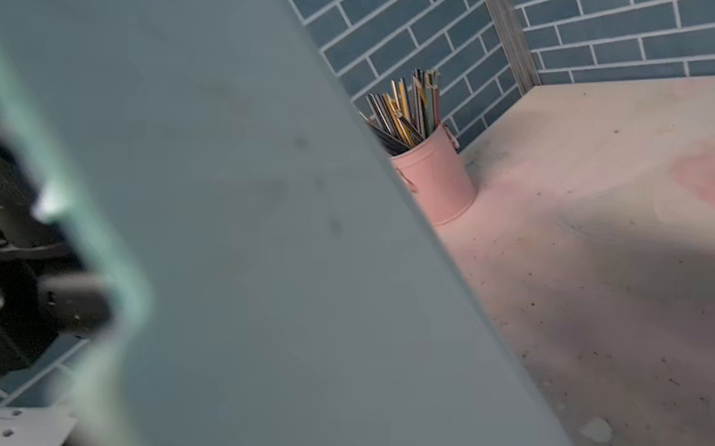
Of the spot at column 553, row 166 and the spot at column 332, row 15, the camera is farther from the spot at column 332, row 15.
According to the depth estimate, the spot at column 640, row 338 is 30 cm from the camera.
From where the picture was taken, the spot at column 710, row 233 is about 32 cm away.
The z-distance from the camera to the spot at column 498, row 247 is 49 cm.
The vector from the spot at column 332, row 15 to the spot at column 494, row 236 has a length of 41 cm.
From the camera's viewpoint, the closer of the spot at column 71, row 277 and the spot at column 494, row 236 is the spot at column 71, row 277.
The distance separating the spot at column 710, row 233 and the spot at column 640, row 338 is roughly 12 cm.
